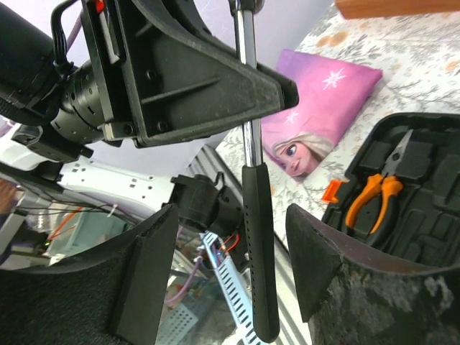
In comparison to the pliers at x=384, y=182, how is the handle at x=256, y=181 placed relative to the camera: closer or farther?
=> closer
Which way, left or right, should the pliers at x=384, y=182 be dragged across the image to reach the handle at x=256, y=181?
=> left
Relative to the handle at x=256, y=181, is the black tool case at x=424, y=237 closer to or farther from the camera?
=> farther
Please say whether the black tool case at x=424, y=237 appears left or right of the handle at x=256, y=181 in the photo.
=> right
